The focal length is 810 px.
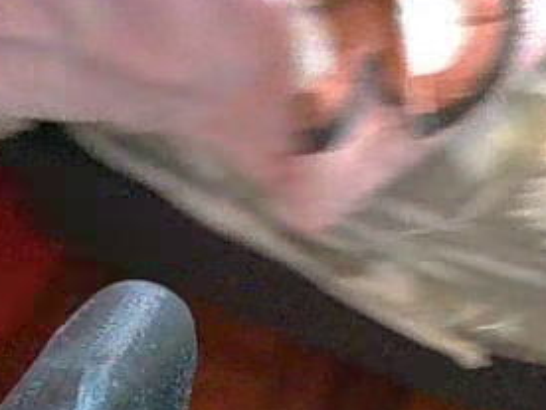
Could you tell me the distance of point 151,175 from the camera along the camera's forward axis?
491mm

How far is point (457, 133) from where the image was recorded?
0.342 m

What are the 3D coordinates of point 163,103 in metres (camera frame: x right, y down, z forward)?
(-0.050, -0.046, 0.385)

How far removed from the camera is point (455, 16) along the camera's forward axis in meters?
0.321

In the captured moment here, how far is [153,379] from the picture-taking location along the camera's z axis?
0.266 ft

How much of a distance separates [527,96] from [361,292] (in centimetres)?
18.7

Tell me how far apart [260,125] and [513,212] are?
5.01 inches

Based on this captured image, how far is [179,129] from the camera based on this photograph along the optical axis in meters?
0.397

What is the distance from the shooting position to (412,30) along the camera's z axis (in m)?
0.317

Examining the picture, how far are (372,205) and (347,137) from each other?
0.084 metres

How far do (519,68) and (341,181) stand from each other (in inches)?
3.43

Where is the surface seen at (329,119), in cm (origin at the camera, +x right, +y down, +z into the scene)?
(2.3, -3.4, 32.3)

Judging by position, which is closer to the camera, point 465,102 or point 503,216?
point 465,102

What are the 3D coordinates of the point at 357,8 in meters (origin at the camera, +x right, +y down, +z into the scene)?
(0.033, -0.075, 0.316)

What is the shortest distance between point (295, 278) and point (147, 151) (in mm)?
136

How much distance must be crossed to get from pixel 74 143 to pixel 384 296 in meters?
0.209

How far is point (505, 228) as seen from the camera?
38.3cm

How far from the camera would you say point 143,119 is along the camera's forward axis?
40.0 centimetres

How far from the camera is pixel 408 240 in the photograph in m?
0.418
